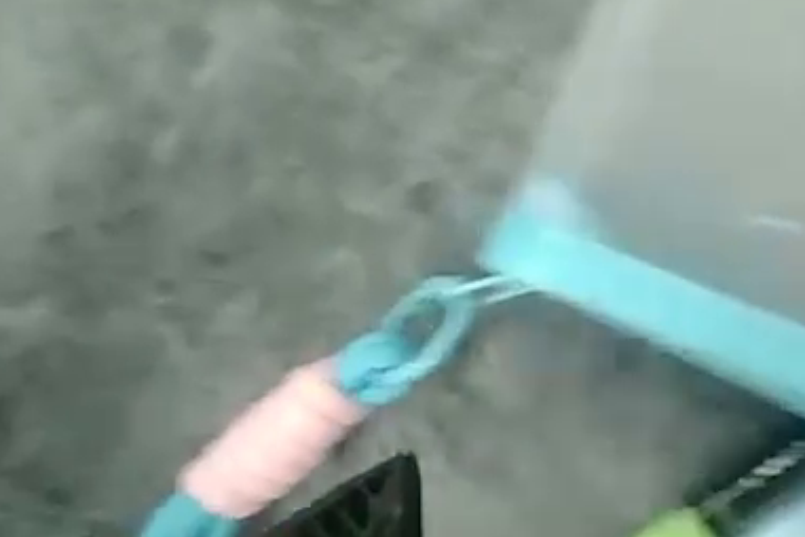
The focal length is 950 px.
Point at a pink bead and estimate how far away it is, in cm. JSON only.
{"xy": [284, 434], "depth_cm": 17.3}
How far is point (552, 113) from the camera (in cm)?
17.3
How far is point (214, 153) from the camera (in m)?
0.18
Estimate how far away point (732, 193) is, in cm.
17.2
